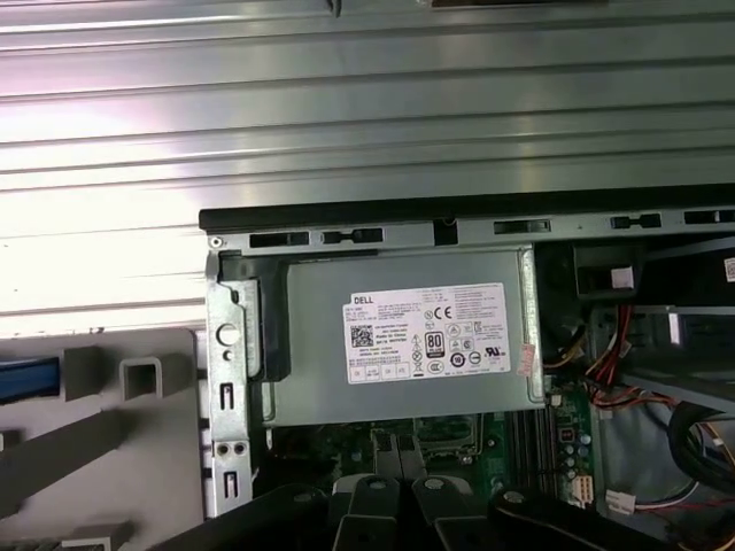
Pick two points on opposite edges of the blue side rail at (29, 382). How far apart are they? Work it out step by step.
Physical size ≈ 2.5 cm
Opposite edges: (27, 361), (31, 397)
Size in pixels = √((31 − 27)² + (397 − 361)²) = 36 px
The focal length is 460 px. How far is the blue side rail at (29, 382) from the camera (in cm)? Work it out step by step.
Distance from the camera = focal length × physical size ÷ size in pixels = 460 × 2.5 ÷ 36 = 31.9 cm
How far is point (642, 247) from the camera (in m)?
0.22
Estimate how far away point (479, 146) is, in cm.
38.4
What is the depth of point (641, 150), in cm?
38.8
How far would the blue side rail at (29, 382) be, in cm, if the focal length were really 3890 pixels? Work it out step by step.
Distance from the camera = focal length × physical size ÷ size in pixels = 3890 × 2.5 ÷ 36 = 270.1 cm
